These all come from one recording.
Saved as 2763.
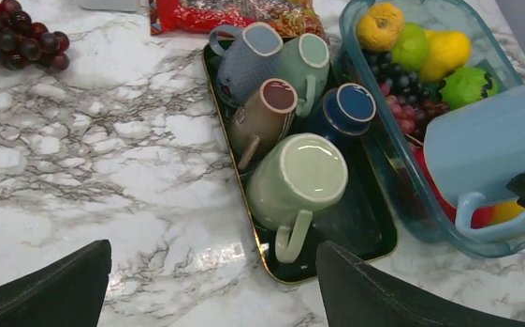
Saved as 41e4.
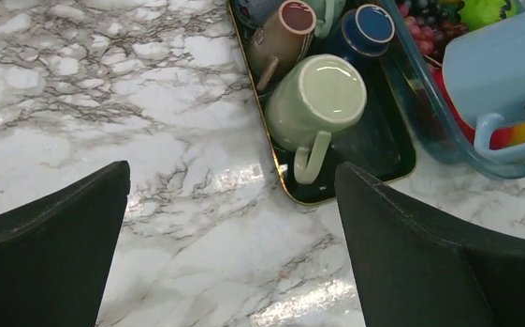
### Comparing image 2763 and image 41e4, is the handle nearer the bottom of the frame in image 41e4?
No

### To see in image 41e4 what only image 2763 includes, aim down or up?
Up

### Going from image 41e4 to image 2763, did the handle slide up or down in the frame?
Down

